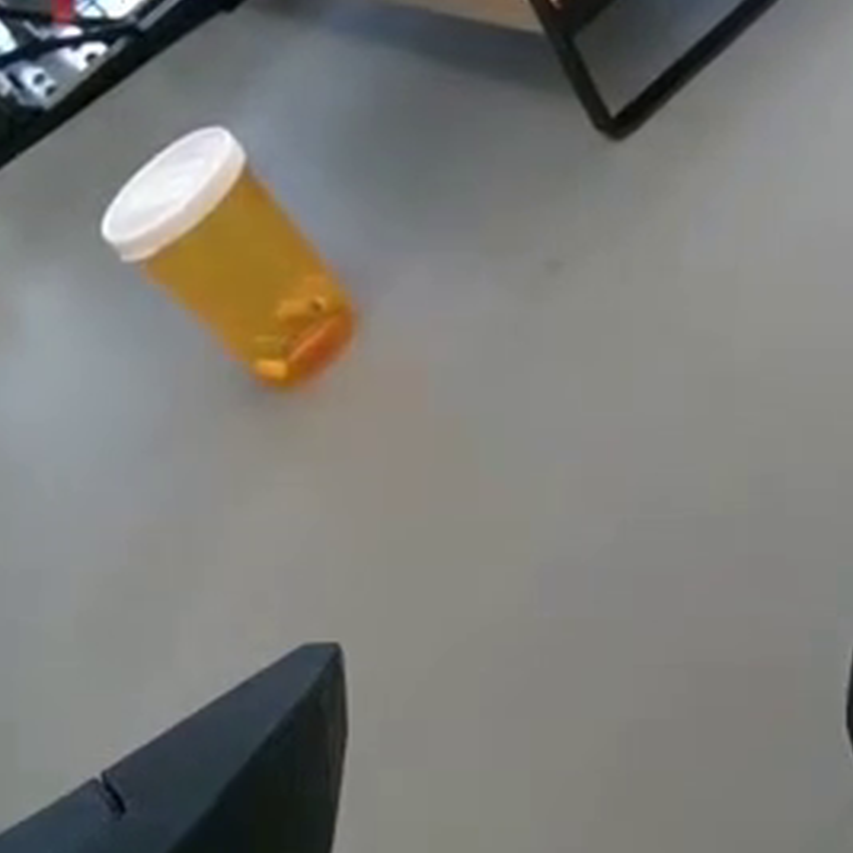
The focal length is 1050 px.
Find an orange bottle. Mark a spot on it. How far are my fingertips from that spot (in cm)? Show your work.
Where the fingertips would meet: at (626, 699), depth ≈ 10.9 cm
Orange bottle: at (231, 257), depth ≈ 28.5 cm
Ahead = object depth - fingertip depth = 28.5 - 10.9 = 17.6 cm
Right of the fingertips ≈ -9.1 cm
Down from the fingertips ≈ -9.1 cm
Total distance = sqrt(ahead^2 + right^2 + down^2) = sqrt(17.6^2 + (-9.1)^2 + (-9.1)^2) = 21.8 cm
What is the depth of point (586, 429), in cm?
24.2
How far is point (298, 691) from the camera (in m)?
0.09
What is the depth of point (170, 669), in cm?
26.5
